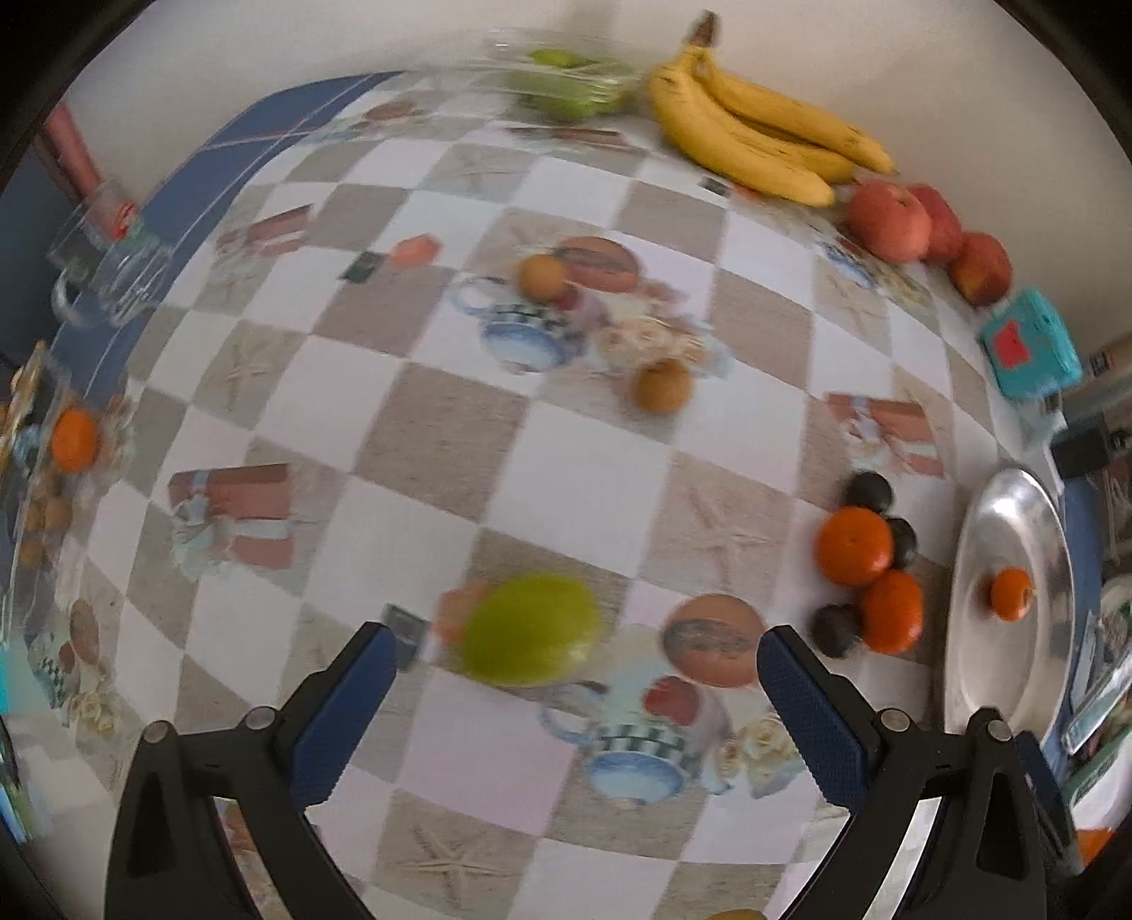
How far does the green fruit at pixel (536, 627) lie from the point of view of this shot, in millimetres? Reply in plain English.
In this image, the depth of the green fruit at pixel (536, 627) is roughly 138 mm.
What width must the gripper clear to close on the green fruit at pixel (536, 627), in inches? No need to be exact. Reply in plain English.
To fit around the green fruit at pixel (536, 627), the fingers should spread 2 in.
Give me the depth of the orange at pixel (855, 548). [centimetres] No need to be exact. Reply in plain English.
Relative to the camera, the orange at pixel (855, 548) sits at a depth of 16 cm.
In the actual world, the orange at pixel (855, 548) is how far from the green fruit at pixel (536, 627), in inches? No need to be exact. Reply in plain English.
Straight-line distance, the orange at pixel (855, 548) to the green fruit at pixel (536, 627): 6 in.
